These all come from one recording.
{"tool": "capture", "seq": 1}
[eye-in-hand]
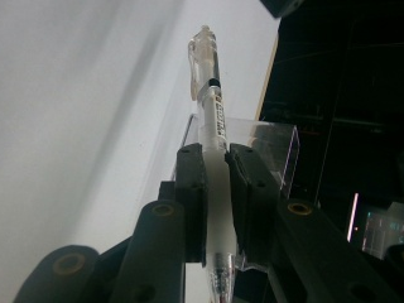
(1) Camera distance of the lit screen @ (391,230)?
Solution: Around 189.0 centimetres.
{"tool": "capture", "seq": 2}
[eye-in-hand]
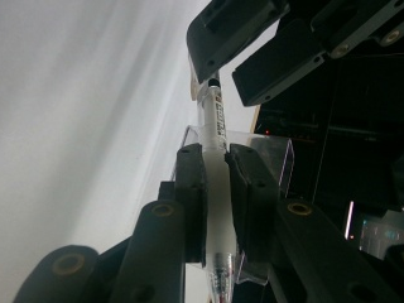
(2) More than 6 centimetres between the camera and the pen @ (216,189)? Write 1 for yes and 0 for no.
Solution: 1
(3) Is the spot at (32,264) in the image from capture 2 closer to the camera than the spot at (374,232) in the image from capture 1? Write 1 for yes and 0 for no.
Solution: 1
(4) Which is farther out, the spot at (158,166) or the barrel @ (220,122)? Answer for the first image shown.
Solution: The spot at (158,166).
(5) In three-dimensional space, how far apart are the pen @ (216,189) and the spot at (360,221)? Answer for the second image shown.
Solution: Around 219.2 centimetres.
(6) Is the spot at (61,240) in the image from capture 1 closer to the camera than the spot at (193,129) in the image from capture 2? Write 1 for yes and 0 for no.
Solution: 1
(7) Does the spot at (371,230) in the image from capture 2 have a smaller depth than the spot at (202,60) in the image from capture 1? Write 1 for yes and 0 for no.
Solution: 0
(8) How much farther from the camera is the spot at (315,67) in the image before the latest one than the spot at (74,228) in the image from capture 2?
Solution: 170.0 centimetres.
